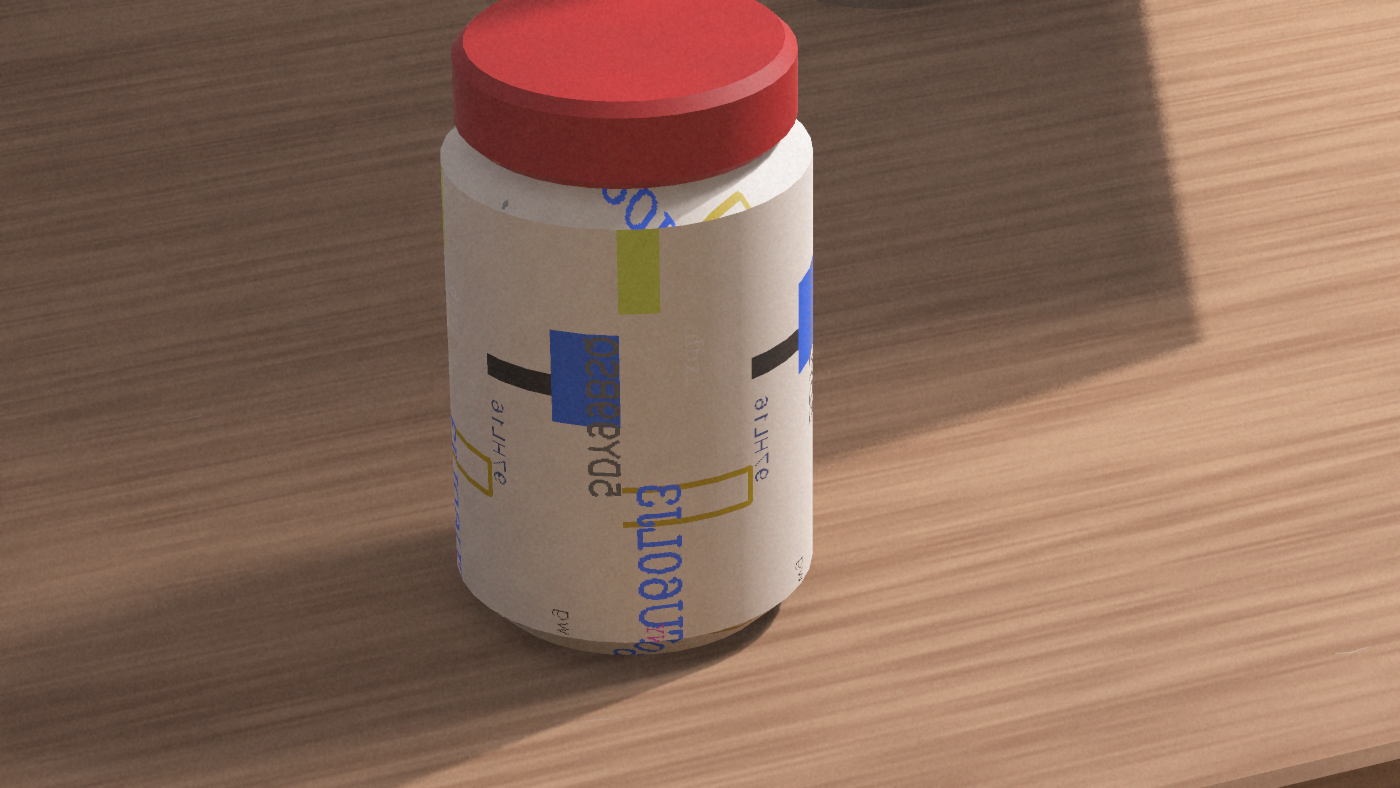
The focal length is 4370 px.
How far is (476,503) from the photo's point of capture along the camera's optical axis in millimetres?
724

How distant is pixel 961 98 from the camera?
93.1 cm

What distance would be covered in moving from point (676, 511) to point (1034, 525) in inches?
3.31

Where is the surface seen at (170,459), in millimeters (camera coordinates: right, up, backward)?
(-96, -12, -791)

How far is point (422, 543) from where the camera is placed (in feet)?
2.501

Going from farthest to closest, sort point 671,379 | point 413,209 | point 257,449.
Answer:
point 413,209
point 257,449
point 671,379

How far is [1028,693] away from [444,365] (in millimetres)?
158

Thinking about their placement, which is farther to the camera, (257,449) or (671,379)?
(257,449)

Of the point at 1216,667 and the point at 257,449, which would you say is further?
the point at 257,449

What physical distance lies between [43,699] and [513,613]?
79 mm

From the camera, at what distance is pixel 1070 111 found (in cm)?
92.4

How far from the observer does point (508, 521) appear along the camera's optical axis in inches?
28.26

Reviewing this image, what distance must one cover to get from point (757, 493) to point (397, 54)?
267 mm

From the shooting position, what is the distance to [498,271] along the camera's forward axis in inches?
27.43

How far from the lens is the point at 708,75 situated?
0.688 m

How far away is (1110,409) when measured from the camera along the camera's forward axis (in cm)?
80.4

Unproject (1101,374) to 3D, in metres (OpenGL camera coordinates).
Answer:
(0.075, 0.004, -0.816)

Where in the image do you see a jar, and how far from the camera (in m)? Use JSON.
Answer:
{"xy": [629, 318], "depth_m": 0.692}
